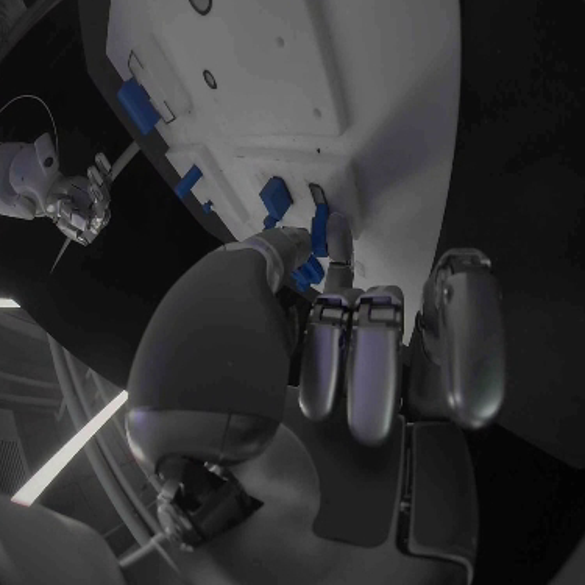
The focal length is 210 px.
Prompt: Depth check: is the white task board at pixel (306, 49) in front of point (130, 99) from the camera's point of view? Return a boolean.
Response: True

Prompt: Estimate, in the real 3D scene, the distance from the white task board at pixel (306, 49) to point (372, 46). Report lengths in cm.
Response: Straight line: 2.6 centimeters.

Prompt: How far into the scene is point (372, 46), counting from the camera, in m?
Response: 0.053 meters from the camera.

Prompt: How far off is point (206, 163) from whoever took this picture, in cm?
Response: Maybe 21.5 centimeters.

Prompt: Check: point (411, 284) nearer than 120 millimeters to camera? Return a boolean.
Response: False

